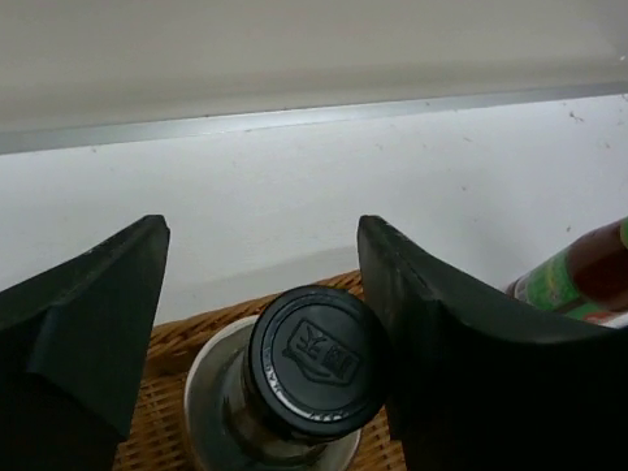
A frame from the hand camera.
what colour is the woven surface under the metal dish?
brown
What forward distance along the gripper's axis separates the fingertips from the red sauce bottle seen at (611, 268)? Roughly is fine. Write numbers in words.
Sixty-eight millimetres
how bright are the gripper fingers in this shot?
very dark, almost silhouetted
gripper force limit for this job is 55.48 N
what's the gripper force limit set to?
55.48 N
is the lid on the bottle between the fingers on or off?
the lid is on, so the bottle is closed.
